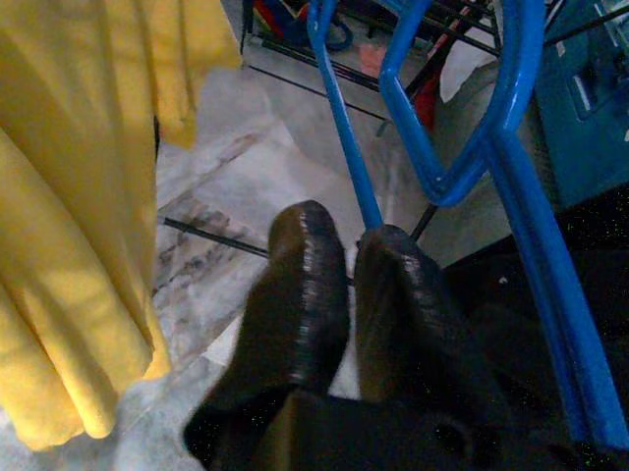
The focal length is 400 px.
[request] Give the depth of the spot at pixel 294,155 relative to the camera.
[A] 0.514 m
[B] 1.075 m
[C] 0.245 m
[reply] [B]
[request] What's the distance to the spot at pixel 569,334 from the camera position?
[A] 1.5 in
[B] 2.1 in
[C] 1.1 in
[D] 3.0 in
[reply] [D]
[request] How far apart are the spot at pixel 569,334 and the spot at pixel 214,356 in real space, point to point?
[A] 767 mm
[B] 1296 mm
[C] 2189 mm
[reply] [A]
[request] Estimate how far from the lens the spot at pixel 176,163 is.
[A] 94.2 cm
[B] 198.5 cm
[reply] [A]
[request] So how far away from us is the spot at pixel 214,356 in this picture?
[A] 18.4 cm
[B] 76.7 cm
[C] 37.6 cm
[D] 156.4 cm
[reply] [B]
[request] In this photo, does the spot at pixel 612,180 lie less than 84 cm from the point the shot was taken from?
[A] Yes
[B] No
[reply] [A]
